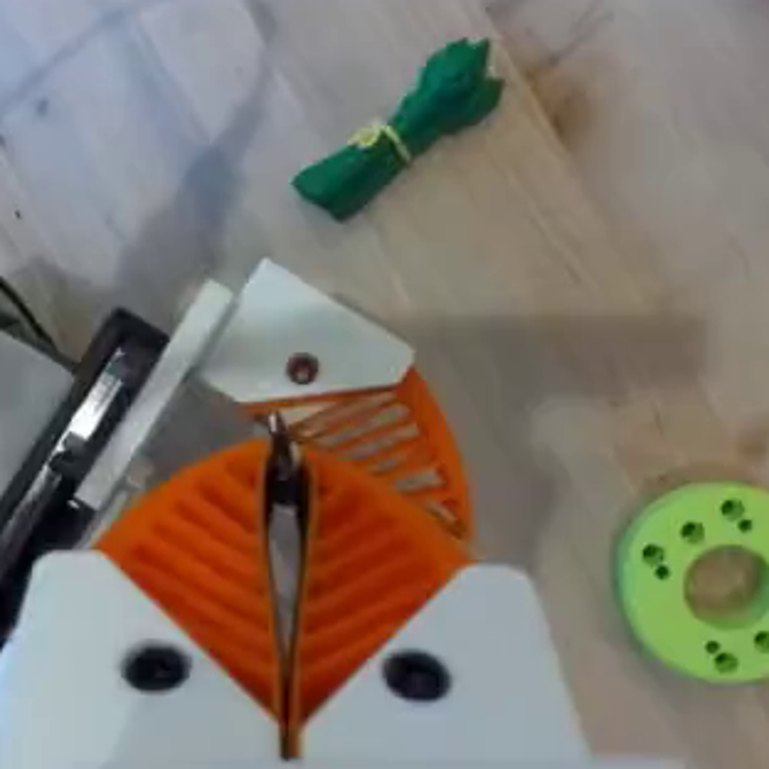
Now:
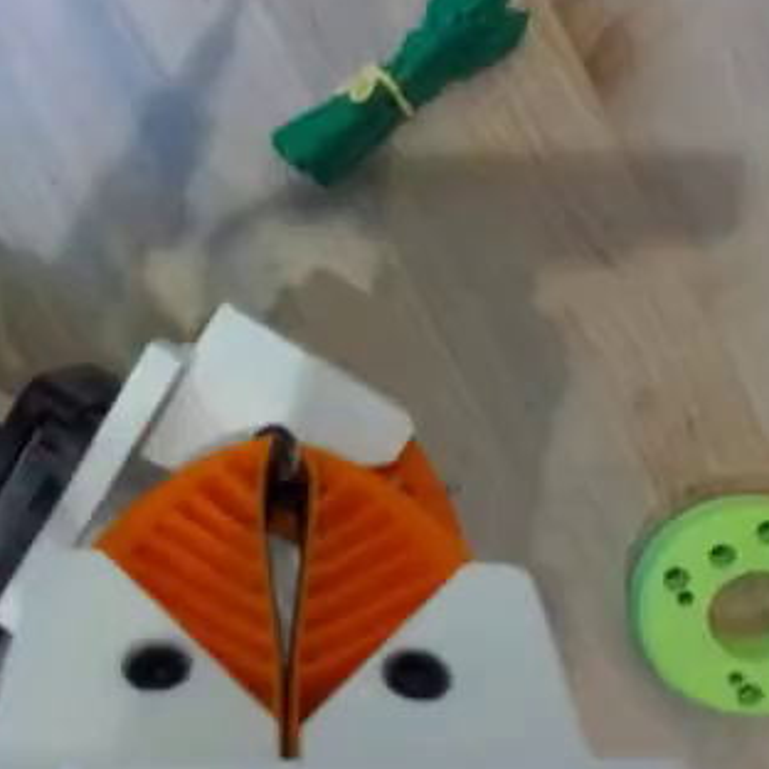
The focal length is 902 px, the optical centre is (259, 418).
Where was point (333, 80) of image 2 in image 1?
[345, 136]
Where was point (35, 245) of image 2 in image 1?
[92, 274]
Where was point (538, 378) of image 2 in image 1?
[525, 383]
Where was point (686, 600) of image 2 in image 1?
[663, 574]
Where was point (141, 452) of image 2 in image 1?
[196, 373]
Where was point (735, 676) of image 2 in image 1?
[712, 645]
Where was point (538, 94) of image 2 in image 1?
[515, 145]
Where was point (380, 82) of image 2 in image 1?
[383, 133]
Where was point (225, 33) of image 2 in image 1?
[256, 99]
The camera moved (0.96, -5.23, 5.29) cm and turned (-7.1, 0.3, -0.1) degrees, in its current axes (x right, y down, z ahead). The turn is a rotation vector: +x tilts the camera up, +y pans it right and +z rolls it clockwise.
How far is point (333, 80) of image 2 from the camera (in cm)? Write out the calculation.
Same point in image 1: (345, 136)
Lens distortion: small
Corrected for the turn = (345, 136) rotated by (7.1, -0.3, 0.1) degrees = (345, 8)
Disparity in y = 8 - 80 = -72 px
Pixels from centre = 8 - 418 = -410 px
Depth = (focal length * move down - pixels from centre * move ahead) / disparity = (902 * (-5.23) - (-410) * 5.29) / (-72) = (-4717.46 - (-2168.9)) / (-72) = -2548.56 / (-72) = 35.4 cm
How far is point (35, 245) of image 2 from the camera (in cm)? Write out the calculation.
Same point in image 1: (92, 274)
Lens distortion: small
Corrected for the turn = (92, 274) rotated by (7.1, -0.3, 0.1) degrees = (83, 156)
Disparity in y = 156 - 245 = -89 px
Pixels from centre = 156 - 418 = -262 px
Depth = (focal length * move down - pixels from centre * move ahead) / disparity = (902 * (-5.23) - (-262) * 5.29) / (-89) = (-4717.46 - (-1385.98)) / (-89) = -3331.48 / (-89) = 37.4 cm
